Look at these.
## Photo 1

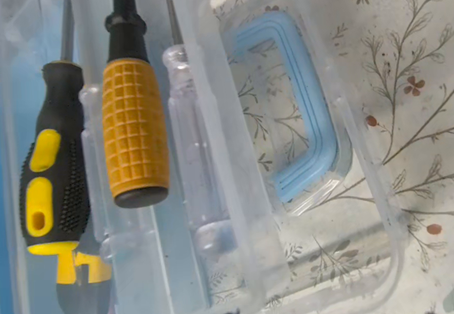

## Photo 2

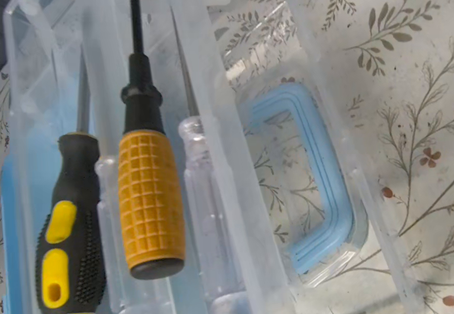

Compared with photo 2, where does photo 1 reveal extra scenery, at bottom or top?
bottom
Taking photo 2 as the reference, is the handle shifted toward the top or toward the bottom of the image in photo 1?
toward the top
